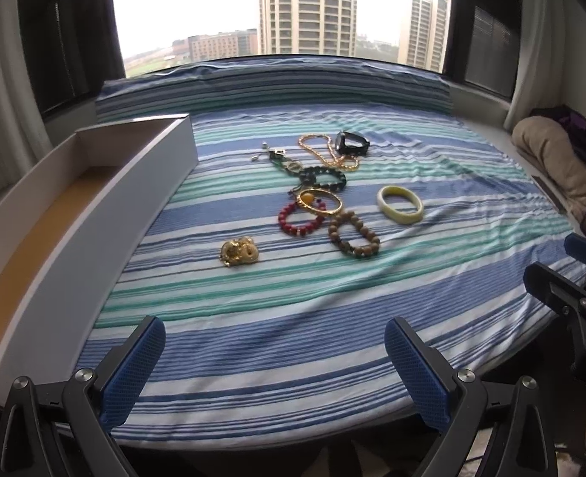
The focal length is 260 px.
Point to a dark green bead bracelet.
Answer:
[323, 176]

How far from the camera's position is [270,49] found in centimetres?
74.0

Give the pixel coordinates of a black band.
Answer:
[351,142]

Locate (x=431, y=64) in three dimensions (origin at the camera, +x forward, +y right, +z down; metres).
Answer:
(0.846, 0.623, -0.758)

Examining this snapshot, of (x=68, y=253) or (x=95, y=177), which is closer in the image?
(x=68, y=253)

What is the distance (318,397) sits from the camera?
0.663ft

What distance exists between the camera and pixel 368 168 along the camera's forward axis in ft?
1.519

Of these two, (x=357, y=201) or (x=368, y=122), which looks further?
(x=368, y=122)

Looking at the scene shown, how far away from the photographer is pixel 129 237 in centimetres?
29.3

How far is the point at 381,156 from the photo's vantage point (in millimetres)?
500

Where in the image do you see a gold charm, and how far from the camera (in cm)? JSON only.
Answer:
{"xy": [238, 253], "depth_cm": 30.4}

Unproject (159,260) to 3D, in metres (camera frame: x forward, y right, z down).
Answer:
(0.300, -0.168, 0.027)

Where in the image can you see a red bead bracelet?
[300,221]

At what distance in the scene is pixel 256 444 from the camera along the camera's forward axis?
0.172 m

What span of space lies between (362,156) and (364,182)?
9.8cm

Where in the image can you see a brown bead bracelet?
(353, 234)

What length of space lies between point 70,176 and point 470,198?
83.9cm

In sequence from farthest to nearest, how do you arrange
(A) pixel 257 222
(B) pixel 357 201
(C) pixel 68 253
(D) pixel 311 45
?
(D) pixel 311 45, (B) pixel 357 201, (A) pixel 257 222, (C) pixel 68 253

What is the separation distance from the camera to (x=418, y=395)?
0.077m

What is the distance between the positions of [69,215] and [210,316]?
1.186 ft

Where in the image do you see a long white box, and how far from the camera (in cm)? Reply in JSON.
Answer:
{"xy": [76, 235], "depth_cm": 19.8}

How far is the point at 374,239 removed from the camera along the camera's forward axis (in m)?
0.329
